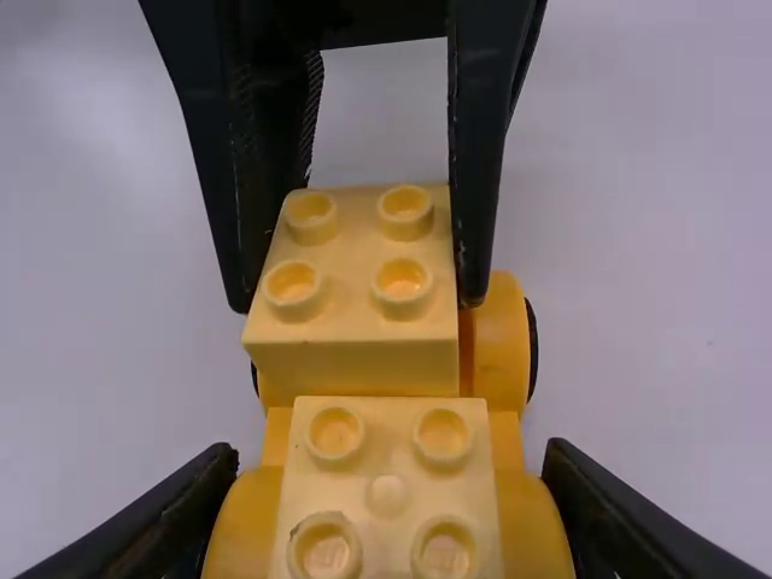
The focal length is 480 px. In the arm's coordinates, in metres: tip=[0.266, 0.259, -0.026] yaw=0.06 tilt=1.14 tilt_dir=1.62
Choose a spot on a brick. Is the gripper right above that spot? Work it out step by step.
Brick: pixel (350, 350)
Spot straight below the gripper: (390, 468)
Offset right in the image ≈ -0.006 m
Offset up in the image ≈ 0.005 m
Image right, in the arm's axes = (cos(yaw), sin(yaw)) = (cos(0.06), sin(0.06)) = (0.998, 0.060)
Image up, in the arm's axes = (-sin(yaw), cos(yaw)) = (-0.060, 0.998)
Move = offset right × image right + offset up × image up = -0.006 × (0.998, 0.060) + 0.005 × (-0.060, 0.998) = (-0.006, 0.005) m
New position = tip + move = (0.266, 0.259) + (-0.006, 0.005) = (0.260, 0.264) m
Length of the move = √((-0.006)² + 0.005²) = 0.008 m
Lined up (within 0.02 m)? 0.008 < 0.02, so yes
